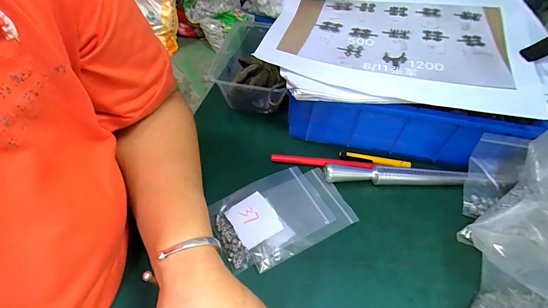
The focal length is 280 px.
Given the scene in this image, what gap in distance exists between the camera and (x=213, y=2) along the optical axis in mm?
1982

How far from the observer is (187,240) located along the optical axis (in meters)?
0.195

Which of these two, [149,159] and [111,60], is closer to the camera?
[111,60]

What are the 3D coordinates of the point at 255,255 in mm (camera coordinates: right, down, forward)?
(-18, 100, 278)

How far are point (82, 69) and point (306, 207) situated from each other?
0.775 ft

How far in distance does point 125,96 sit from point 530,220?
320 mm

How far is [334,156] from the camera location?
0.367m

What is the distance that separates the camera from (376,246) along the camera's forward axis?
11.76 inches

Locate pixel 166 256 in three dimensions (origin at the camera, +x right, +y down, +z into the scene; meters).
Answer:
(-0.071, 0.068, 0.188)

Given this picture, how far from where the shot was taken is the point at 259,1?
2.352 m

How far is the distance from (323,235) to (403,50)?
23.1cm

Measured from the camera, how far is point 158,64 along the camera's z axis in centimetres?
24.2

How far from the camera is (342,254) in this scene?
28.9cm

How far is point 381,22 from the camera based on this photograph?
375mm

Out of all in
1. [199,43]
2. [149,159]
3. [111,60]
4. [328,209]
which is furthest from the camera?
[199,43]

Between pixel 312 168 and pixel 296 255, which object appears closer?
pixel 296 255

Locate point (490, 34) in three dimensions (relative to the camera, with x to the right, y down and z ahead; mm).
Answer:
(249, -137, 327)

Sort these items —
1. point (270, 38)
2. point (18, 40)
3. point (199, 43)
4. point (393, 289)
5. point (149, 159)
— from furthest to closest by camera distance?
1. point (199, 43)
2. point (270, 38)
3. point (393, 289)
4. point (149, 159)
5. point (18, 40)

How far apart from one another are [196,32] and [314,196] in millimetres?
2131

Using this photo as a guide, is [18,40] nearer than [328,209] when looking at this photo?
Yes

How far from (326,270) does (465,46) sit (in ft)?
0.966

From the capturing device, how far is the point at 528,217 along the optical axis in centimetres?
21.8

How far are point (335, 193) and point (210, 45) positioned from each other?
1.981 meters
